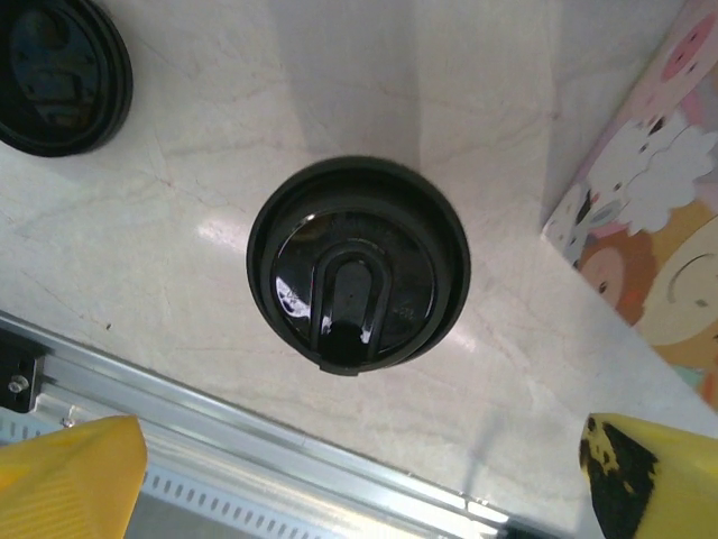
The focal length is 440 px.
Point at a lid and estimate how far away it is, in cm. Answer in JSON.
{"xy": [357, 253], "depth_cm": 15.7}
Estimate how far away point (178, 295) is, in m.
0.31
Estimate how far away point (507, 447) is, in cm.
33.6
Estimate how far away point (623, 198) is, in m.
0.20
